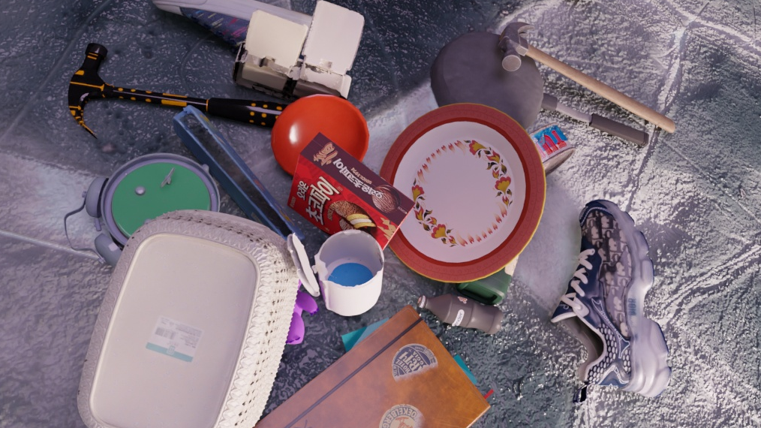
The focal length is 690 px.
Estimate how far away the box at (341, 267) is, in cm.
78.2
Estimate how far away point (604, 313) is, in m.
0.863
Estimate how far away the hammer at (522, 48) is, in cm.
106.0
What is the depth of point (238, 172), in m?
0.801
